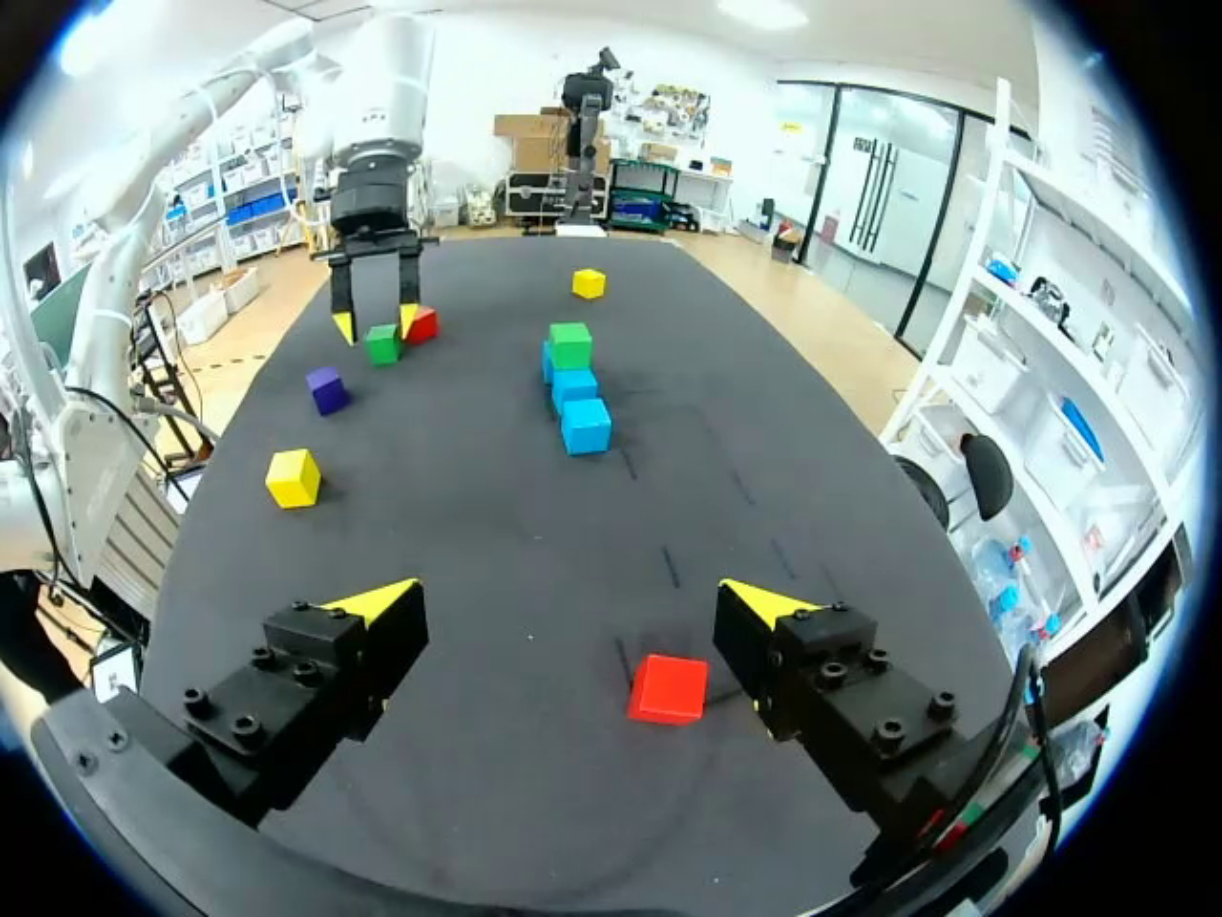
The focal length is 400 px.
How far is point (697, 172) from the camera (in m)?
3.595
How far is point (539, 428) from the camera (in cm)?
32.3
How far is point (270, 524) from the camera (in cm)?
22.4
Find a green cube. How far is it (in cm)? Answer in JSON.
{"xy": [569, 339], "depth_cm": 31.7}
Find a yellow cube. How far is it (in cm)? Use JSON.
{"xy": [294, 476], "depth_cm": 22.1}
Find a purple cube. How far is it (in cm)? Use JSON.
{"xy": [329, 390], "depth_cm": 30.1}
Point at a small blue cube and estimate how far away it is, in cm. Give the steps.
Position in the image: (583, 421)
Endpoints: (584, 400), (588, 454)
Apparent size = √((588 − 584)² + (454 − 400)²) = 54 px
Real size ≈ 4.0 cm
Distance = focal length × real size ÷ apparent size = 400 × 4.0 ÷ 54 = 29.6 cm
